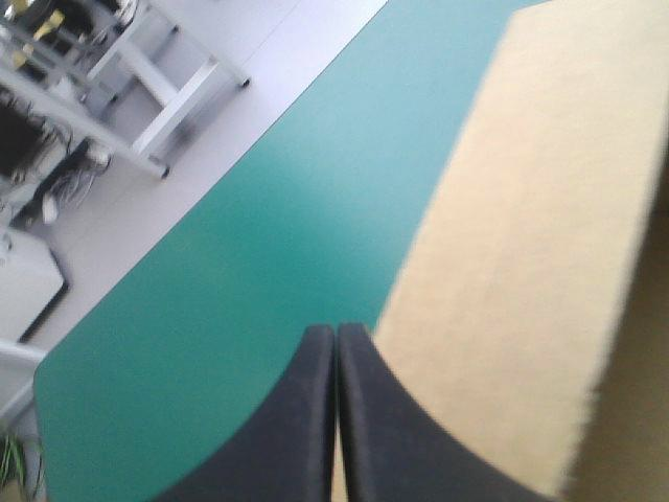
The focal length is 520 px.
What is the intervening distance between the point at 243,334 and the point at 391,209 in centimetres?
21.0

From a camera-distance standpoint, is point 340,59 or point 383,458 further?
point 340,59

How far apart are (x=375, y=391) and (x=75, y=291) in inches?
115.10

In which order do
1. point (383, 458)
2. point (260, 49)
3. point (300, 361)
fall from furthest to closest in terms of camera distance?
point (260, 49) > point (300, 361) > point (383, 458)

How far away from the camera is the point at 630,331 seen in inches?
13.63

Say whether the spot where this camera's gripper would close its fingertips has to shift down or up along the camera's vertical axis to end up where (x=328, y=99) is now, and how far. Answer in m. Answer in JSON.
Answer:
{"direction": "up", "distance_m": 0.188}

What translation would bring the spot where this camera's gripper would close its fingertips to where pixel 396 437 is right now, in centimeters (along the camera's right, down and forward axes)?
(0.8, -0.2, -4.8)

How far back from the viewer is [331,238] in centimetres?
54.1

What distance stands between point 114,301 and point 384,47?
1.636 ft

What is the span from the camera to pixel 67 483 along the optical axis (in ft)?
2.055

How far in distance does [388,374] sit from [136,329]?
0.647 metres

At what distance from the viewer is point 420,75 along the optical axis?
1.854 ft

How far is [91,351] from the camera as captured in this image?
713mm

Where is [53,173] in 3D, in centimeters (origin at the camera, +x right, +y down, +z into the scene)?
(-184.4, -35.1, 348.0)

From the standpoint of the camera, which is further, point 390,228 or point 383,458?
point 390,228

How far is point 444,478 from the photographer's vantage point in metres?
0.062

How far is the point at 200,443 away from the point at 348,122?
38.2 centimetres

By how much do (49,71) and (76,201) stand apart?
1.148m

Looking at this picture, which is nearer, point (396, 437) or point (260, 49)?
point (396, 437)

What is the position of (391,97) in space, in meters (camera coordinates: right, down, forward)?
(0.068, -0.143, 0.578)

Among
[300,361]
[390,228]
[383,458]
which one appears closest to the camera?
[383,458]

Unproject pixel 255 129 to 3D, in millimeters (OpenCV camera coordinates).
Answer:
(-338, -437, 2337)

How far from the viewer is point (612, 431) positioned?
0.330 metres

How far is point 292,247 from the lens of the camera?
571mm

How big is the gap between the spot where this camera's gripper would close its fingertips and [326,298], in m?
0.396

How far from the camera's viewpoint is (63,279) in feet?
9.020

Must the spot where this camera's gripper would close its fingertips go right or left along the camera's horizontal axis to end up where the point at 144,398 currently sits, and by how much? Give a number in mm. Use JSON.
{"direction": "left", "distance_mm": 218}
